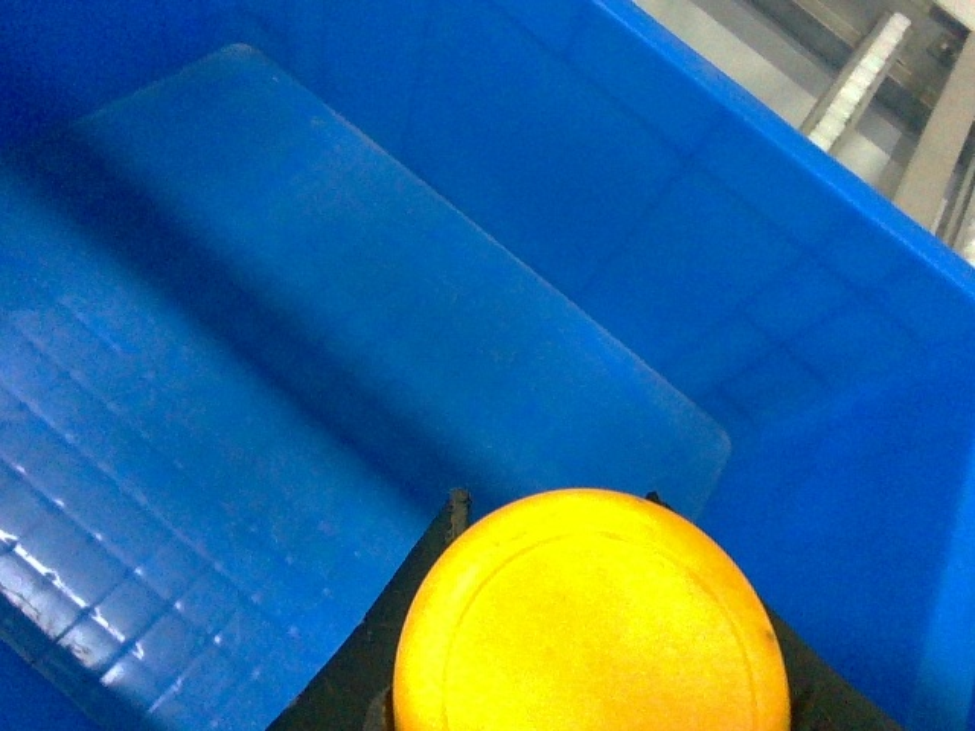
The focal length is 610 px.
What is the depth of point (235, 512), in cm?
27.9
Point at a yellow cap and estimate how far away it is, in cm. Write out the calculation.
Location: (596, 616)
Endpoints: (409, 609), (765, 609)
Apparent size = 765 - 409 = 356 px
Physical size: about 4.0 cm
Depth = focal length * physical size / apparent size = 610 * 4.0 / 356 = 6.9 cm
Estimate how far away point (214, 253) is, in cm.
32.4
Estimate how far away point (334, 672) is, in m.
0.06
